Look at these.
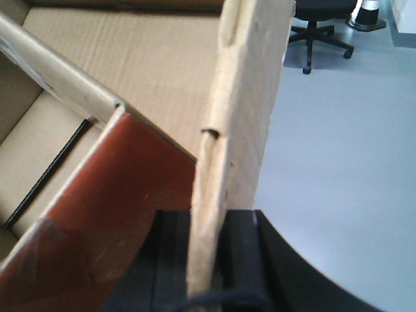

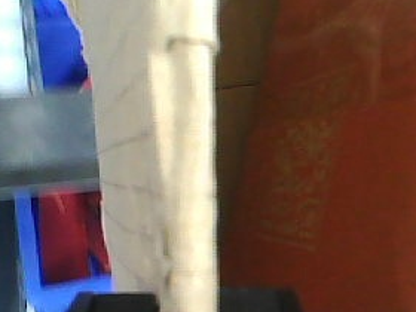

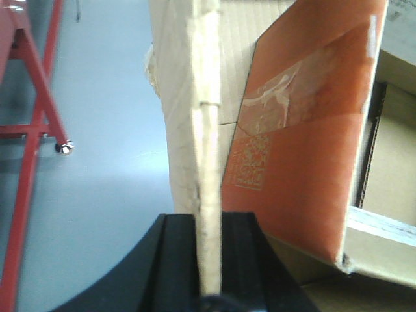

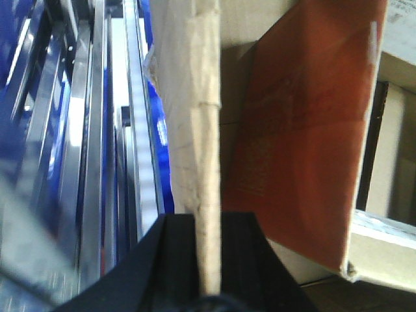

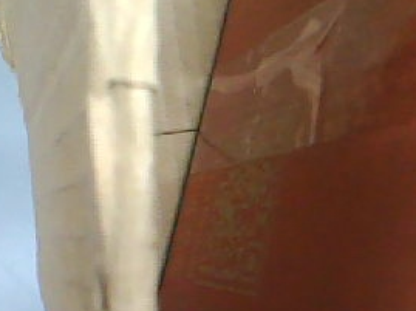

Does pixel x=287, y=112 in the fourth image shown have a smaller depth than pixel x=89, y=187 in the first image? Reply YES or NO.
NO
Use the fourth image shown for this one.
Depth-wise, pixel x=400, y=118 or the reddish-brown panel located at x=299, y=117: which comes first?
the reddish-brown panel located at x=299, y=117
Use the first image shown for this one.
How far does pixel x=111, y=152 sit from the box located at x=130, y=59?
about 8.0 in
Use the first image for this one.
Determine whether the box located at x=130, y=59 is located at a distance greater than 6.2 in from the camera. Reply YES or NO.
YES
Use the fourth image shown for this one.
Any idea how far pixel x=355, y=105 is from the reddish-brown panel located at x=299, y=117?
about 2.1 in
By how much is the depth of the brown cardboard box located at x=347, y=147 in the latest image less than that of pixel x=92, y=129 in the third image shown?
34.2 in
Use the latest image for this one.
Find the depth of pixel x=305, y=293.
about 9.3 in
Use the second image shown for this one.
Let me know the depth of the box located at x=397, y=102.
about 8.0 in
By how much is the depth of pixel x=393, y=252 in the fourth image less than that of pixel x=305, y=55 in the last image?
2.8 in
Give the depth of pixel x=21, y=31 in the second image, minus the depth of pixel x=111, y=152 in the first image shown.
15.8 in
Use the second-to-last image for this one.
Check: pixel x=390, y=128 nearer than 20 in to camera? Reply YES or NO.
YES
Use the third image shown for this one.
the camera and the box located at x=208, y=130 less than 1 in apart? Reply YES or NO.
NO
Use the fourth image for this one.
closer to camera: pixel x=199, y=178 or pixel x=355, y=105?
pixel x=199, y=178
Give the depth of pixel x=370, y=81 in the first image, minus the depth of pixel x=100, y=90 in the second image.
51.7 in
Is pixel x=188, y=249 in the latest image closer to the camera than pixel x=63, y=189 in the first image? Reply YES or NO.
NO
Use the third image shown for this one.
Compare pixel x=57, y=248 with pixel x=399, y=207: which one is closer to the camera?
pixel x=399, y=207
